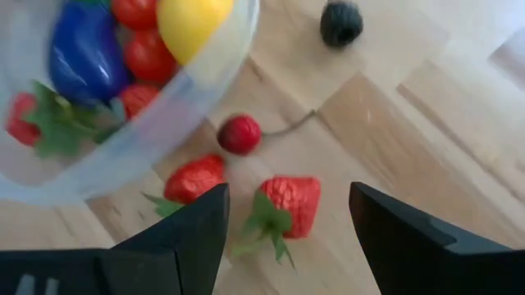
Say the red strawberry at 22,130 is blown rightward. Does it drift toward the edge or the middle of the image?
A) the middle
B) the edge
A
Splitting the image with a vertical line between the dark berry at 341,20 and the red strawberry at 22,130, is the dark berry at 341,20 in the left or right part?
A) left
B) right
B
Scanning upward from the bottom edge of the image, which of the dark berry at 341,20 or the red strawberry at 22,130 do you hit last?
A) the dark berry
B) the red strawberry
A
